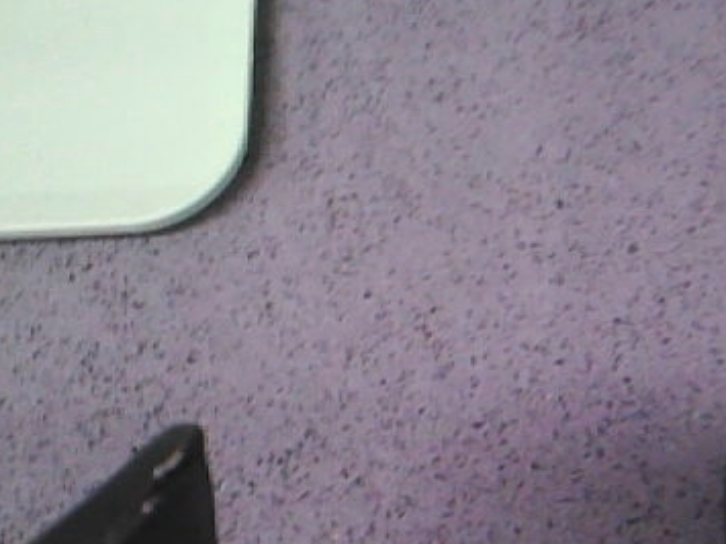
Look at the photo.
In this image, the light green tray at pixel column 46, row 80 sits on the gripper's left.
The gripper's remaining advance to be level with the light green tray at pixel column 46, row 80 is 24.1 cm.
